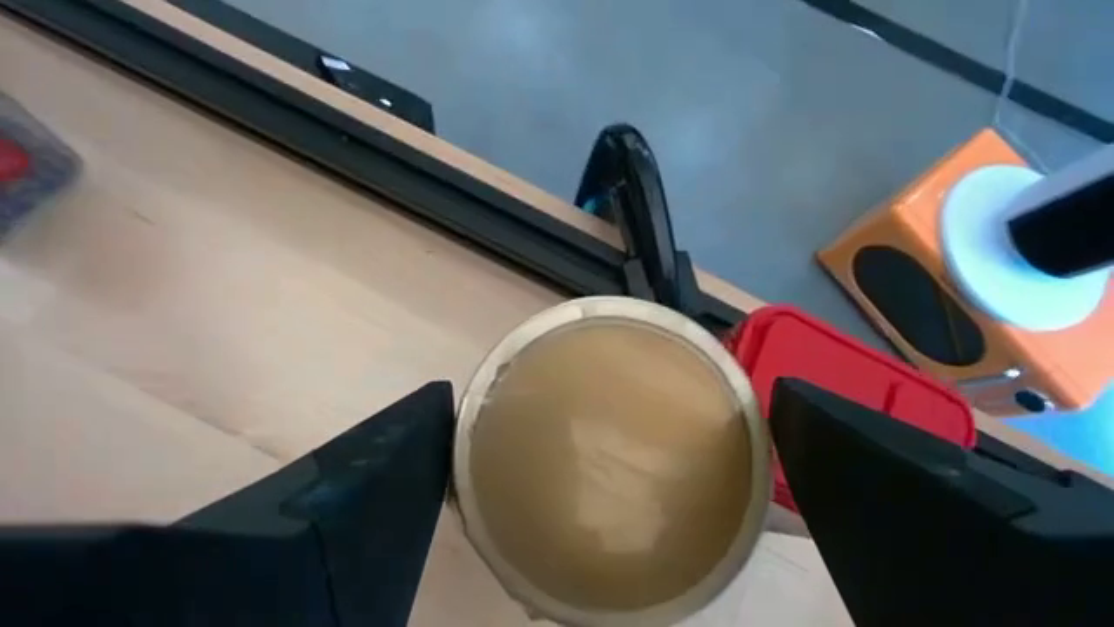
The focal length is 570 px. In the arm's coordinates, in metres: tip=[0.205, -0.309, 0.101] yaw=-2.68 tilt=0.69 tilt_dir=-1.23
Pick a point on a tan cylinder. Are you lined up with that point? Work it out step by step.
Tan cylinder: at (613, 453)
Where the gripper would land if it went straight down: (611, 410)
Offset right in the image ~ -0.001 m
Offset up in the image ~ -0.008 m
Image right, in the arm's axes = (cos(yaw), sin(yaw)) = (cos(-2.68), sin(-2.68)) = (-0.895, -0.445)
Image up, in the arm's axes = (-sin(yaw), cos(yaw)) = (0.445, -0.895)
Move = offset right * image right + offset up * image up = -0.001 * (-0.895, -0.445) + (-0.008) * (0.445, -0.895) = (-0.003, 0.008) m
Target = tip + move = (0.205, -0.309) + (-0.003, 0.008) = (0.202, -0.301) m
Distance to move = sqrt((-0.003)**2 + 0.008**2) = 0.009 m
Lined up (within 0.02 m)? 0.009 < 0.02, so yes
